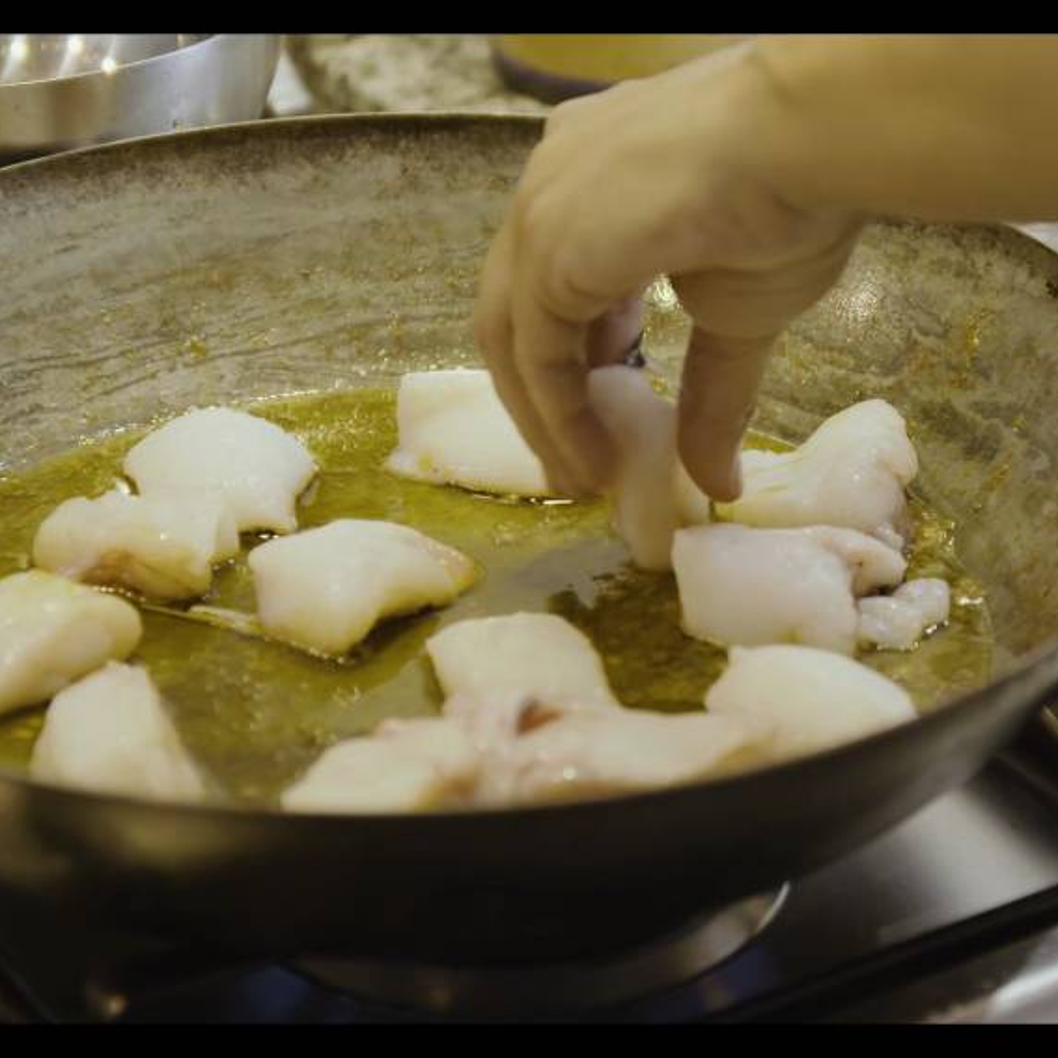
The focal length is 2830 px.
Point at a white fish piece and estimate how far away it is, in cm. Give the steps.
Pixel: (614, 754)
Edges: (480, 777), (764, 736)
Size in the image = sqrt((764 - 480)**2 + (777 - 736)**2) = 287 px
True size ~ 6.5 cm
Depth = focal length * true size / size in the image = 2830 * 6.5 / 287 = 64.1 cm
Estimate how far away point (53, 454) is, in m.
0.87
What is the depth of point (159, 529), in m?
0.78
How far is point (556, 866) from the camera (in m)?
0.58
